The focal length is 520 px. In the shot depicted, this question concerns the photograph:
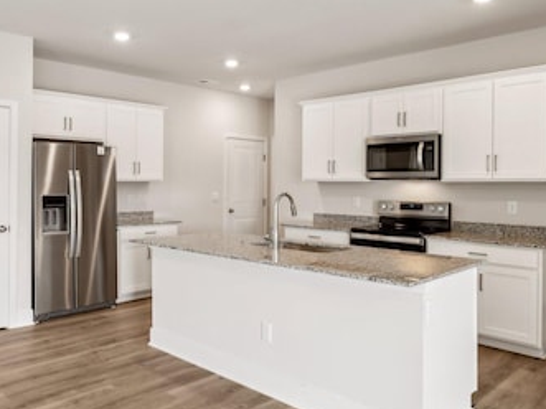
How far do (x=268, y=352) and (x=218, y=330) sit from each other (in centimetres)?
47

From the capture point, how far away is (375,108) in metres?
5.07

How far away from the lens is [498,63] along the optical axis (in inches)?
180

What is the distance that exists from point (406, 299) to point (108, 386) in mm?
1941

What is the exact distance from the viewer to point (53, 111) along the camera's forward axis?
4947 millimetres

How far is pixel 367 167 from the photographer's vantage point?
16.8ft

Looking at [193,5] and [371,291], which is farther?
[193,5]

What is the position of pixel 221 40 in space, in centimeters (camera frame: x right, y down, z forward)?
(-47, -148, 462)

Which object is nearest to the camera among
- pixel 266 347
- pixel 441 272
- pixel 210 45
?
pixel 441 272

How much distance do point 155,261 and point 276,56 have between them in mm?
2459

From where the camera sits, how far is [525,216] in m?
4.54

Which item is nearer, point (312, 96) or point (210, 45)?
point (210, 45)

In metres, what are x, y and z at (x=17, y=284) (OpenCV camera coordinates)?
(-2.26, 0.71, 4.47)

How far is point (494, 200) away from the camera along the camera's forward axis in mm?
4708

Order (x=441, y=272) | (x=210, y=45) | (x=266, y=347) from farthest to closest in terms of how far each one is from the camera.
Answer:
1. (x=210, y=45)
2. (x=266, y=347)
3. (x=441, y=272)

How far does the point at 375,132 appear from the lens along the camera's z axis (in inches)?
200

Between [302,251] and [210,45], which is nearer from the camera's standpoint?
[302,251]

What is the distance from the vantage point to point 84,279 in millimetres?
4954

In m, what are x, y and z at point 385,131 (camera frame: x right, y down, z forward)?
(1.05, -0.70, 5.01)

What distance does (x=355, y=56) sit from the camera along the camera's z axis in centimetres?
525

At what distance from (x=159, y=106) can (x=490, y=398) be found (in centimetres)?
443

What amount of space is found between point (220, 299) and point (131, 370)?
2.58 feet

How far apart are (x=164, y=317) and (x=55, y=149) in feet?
6.37
